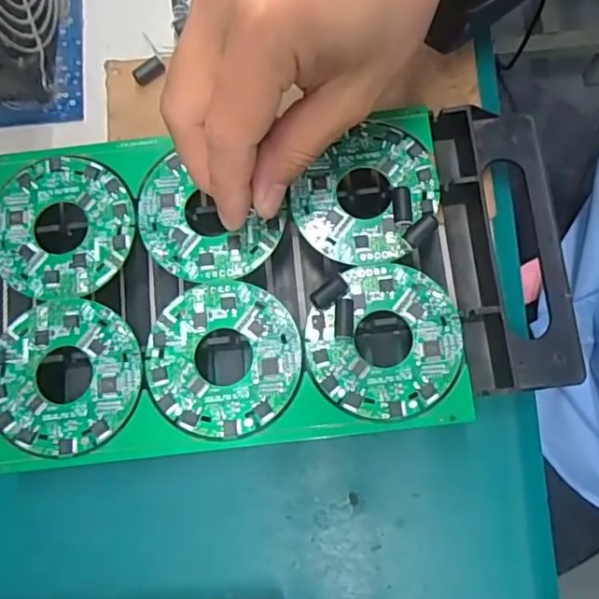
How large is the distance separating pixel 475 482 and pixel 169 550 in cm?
14.9

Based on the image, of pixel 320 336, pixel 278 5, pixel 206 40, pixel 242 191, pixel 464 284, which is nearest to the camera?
pixel 278 5

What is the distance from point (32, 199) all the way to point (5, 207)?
13 millimetres

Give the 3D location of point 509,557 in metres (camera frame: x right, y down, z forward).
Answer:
(0.098, 0.120, 0.266)

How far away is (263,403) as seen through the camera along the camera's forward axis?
0.838 ft

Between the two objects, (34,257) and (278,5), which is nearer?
(278,5)

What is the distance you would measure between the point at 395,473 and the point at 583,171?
0.34 m

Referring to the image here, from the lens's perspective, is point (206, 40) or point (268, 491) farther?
point (268, 491)

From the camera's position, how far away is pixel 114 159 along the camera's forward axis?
11.14 inches

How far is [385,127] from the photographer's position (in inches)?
10.94

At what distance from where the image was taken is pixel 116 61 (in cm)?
33.4

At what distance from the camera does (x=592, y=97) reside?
1091 millimetres

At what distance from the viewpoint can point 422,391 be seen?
25.2 cm

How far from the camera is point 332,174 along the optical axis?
0.902ft

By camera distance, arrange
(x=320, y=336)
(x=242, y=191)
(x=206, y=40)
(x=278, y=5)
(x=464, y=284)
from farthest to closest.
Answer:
(x=464, y=284)
(x=320, y=336)
(x=242, y=191)
(x=206, y=40)
(x=278, y=5)

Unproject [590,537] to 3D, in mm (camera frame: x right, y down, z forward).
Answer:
(245, 201, 482)

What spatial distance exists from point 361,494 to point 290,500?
34 millimetres

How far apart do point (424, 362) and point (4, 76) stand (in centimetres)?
26.1

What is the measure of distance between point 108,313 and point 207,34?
0.13 metres

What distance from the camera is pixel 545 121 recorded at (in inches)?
20.06

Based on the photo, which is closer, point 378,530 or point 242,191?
point 242,191

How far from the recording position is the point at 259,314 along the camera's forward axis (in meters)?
0.26

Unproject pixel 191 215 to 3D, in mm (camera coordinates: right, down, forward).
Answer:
(-51, -40, 281)
